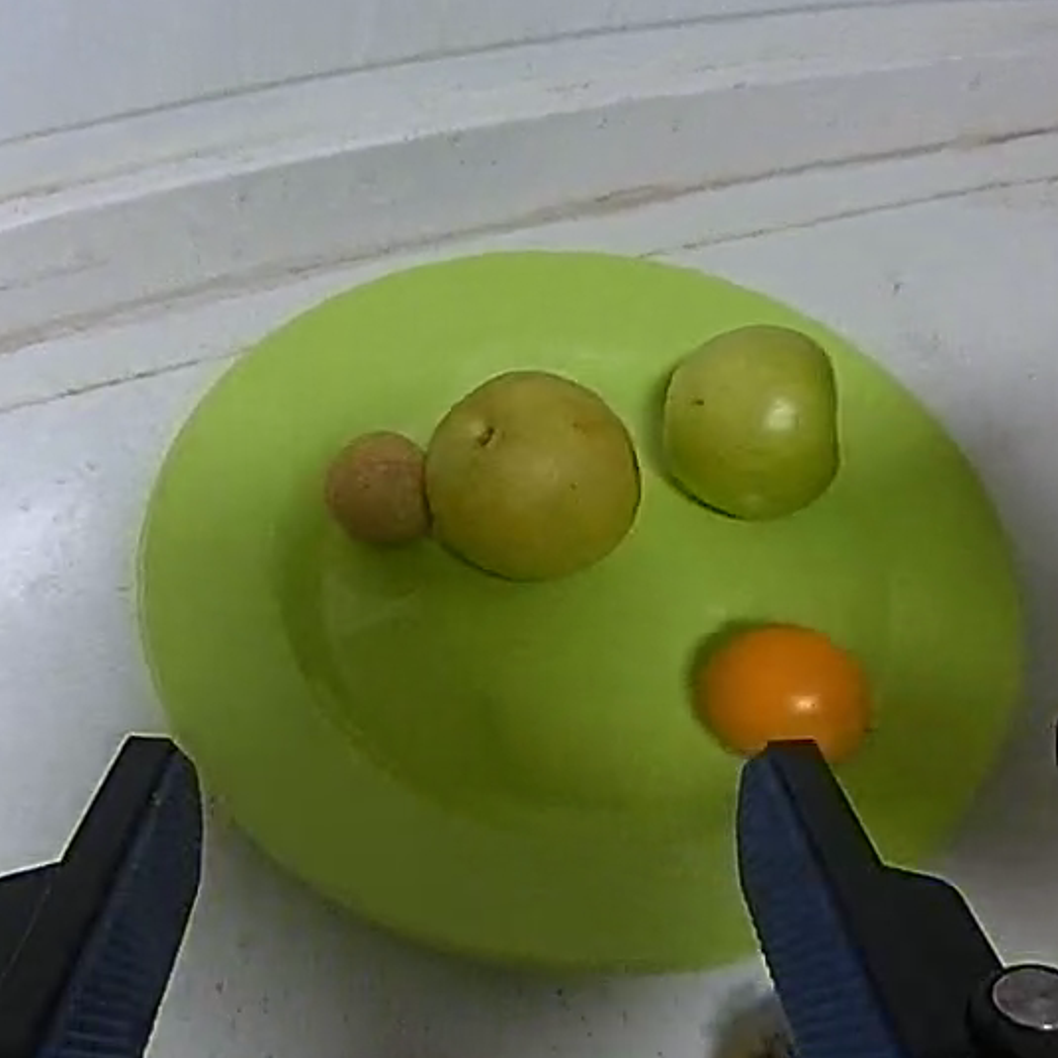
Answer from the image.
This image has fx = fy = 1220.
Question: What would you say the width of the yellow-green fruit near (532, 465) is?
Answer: Approx. 5.0 centimeters.

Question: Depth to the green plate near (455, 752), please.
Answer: Approx. 27.2 centimeters.

